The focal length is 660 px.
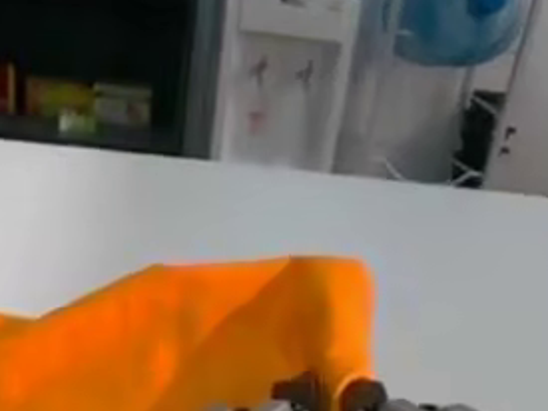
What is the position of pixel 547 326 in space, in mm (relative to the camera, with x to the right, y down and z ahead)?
(177, 78, 413)

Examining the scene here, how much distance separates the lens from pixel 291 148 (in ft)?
5.27

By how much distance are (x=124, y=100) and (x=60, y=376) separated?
1.54 meters

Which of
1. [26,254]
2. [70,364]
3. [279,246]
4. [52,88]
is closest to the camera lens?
[70,364]

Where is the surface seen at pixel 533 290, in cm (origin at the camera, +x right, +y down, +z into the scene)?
(18.4, 6.0, 45.5)

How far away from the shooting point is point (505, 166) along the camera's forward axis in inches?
82.69

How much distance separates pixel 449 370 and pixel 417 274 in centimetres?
10.7

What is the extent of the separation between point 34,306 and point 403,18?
137.6 centimetres

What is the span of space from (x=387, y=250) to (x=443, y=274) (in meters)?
0.04

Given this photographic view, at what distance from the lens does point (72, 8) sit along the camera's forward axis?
1.71m

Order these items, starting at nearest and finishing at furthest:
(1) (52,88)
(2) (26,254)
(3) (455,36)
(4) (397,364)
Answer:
(4) (397,364) → (2) (26,254) → (3) (455,36) → (1) (52,88)

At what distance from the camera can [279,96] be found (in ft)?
5.05

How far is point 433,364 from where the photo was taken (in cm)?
35.5

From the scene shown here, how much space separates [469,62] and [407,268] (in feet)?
3.95

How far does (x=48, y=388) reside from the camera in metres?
0.26

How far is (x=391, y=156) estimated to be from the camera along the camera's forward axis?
2037 mm

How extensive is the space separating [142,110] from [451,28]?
0.81 m

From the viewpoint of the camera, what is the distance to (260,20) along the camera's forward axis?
1.43 m

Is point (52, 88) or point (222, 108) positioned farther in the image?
point (52, 88)

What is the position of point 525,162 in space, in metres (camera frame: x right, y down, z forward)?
(0.814, -0.138, 2.098)

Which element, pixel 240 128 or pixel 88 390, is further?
pixel 240 128

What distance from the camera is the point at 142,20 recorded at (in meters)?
1.74

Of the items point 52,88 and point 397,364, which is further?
point 52,88
